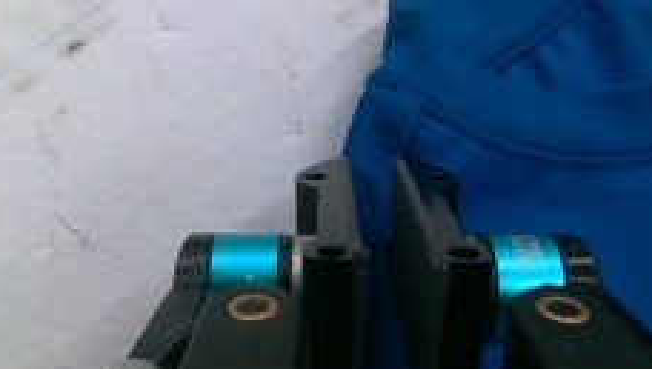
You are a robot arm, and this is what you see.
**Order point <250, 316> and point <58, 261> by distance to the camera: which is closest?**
Point <250, 316> is nearer.

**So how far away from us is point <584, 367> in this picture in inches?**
Somewhere near 2.5 inches.

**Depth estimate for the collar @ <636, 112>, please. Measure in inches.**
Its depth is about 5.1 inches.

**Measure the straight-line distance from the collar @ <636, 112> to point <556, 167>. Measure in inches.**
Just about 0.9 inches.

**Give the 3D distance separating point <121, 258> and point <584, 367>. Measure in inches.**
I'd say 3.1 inches.

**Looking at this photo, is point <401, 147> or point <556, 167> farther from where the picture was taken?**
It would be point <556, 167>.

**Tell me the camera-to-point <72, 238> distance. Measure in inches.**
It's 4.3 inches away.

